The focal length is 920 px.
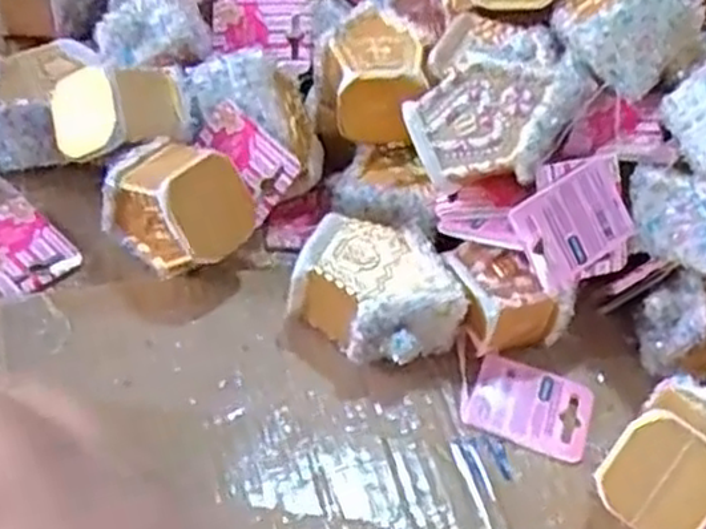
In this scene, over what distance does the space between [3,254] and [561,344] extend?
0.303 m

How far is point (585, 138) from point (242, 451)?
24.3 centimetres

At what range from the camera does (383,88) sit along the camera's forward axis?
49.9cm

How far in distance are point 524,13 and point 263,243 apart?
19.2 cm

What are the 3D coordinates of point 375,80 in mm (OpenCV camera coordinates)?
(12, -100, 497)

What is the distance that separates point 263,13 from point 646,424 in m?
0.331

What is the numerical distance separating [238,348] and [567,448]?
0.173m

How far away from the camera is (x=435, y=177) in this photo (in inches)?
18.67

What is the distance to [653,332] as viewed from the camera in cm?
48.5

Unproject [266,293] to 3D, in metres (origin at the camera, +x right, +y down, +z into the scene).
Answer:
(-0.046, 0.015, 0.489)

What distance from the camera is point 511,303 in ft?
1.520

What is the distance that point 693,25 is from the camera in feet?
1.533

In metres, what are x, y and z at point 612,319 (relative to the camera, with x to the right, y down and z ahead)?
(0.146, 0.031, 0.515)

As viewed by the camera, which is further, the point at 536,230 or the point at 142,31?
the point at 142,31

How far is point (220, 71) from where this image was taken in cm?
50.3

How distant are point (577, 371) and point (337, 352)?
0.425ft

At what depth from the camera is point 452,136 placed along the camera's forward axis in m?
0.461

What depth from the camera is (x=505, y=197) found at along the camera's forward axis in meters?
0.476

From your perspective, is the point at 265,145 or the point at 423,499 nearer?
the point at 423,499

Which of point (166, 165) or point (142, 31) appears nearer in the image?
point (166, 165)

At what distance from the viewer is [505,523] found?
42.7 centimetres
